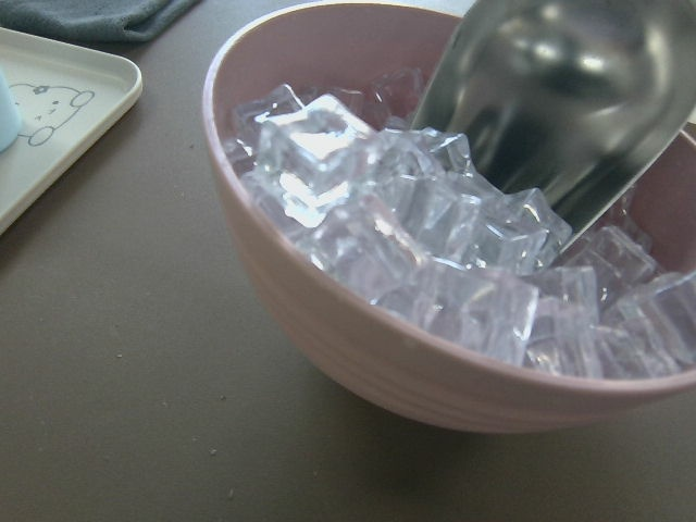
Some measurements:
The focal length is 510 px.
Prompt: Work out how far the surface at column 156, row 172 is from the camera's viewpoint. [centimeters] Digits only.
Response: 31.1

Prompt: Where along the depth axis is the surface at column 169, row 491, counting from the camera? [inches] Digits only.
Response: 8.1

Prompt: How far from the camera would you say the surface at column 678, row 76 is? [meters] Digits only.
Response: 0.183

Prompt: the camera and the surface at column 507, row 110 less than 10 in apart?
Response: yes

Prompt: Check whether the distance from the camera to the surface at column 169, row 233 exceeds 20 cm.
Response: yes

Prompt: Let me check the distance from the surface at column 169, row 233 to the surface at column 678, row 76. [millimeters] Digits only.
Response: 247

